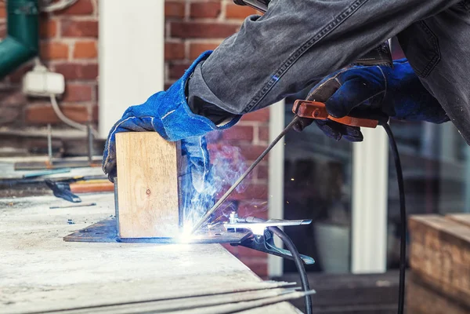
Prompt: Give the depth of the white electrical box relative to the camera. Measure in feet. Return JSON.
Response: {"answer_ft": 8.9}

Prompt: What depth does the camera see the blue welding glove at column 373, row 98 at (feet)? Return JSON.
Response: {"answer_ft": 6.3}

Prompt: Measure how far the blue welding glove at column 373, row 98 and the wooden block at column 147, row 185 are from each other. Measure in feet. Return JSON.
Response: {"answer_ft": 1.7}

